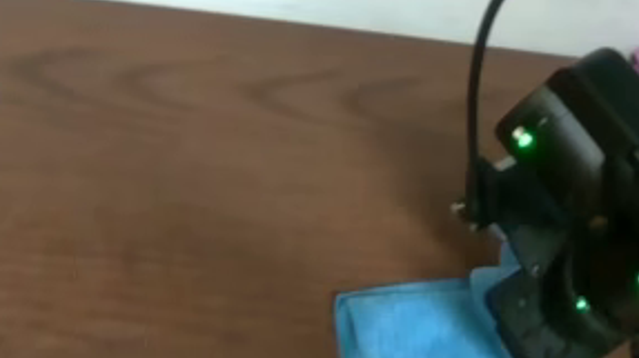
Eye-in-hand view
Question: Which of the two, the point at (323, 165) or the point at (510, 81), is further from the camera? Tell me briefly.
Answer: Farther: the point at (510, 81)

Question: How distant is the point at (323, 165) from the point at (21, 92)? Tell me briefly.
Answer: Close to 256 millimeters.

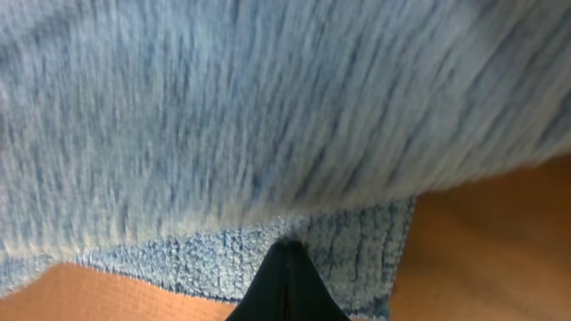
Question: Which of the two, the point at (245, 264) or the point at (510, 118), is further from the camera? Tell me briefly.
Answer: Farther: the point at (245, 264)

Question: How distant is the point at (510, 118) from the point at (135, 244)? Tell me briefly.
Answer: Close to 122 millimeters.

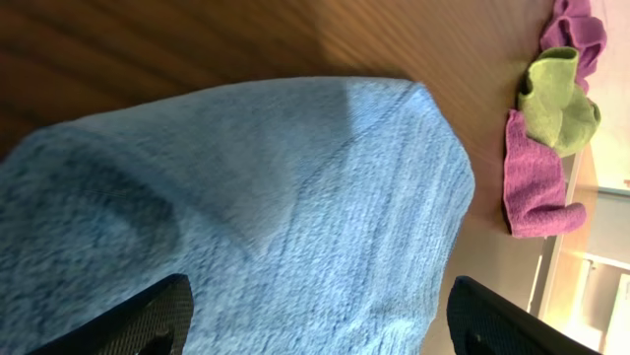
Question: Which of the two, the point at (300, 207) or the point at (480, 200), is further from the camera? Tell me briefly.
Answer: Farther: the point at (480, 200)

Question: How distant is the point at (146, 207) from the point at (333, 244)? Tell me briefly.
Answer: Close to 98 millimeters.

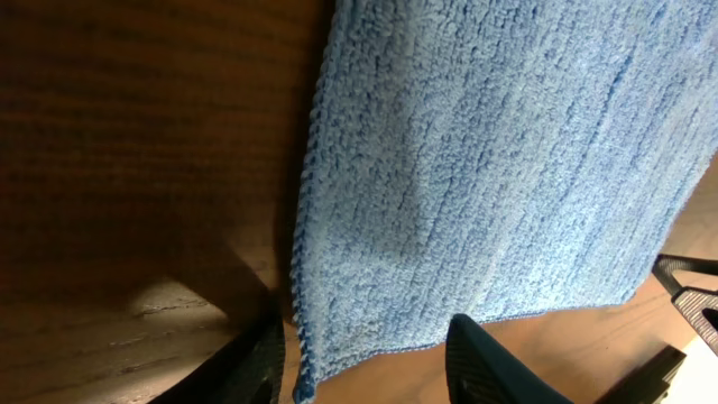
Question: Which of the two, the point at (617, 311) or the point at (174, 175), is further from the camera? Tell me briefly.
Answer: Farther: the point at (617, 311)

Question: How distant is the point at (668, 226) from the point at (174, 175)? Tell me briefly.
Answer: Close to 317 millimeters.

